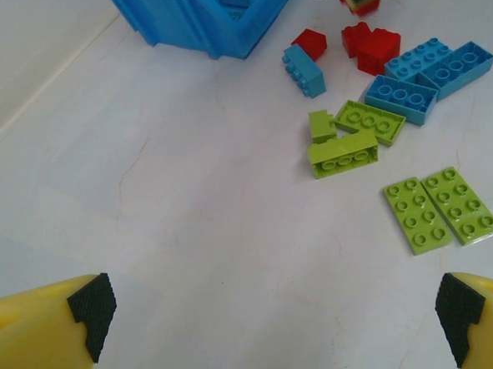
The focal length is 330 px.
Is the gripper's left side, from the camera's view, the side facing the lime green bar?
1. no
2. yes

1

Which way, right or left, should a helper shove the lime green bar, as seen by the camera, so the gap between it and the gripper shrinks?
1. left
2. right

1

Which of the lime green bar or the small blue brick located at (304,70) leaves more empty space between itself and the top of the image?
1. the lime green bar
2. the small blue brick

1

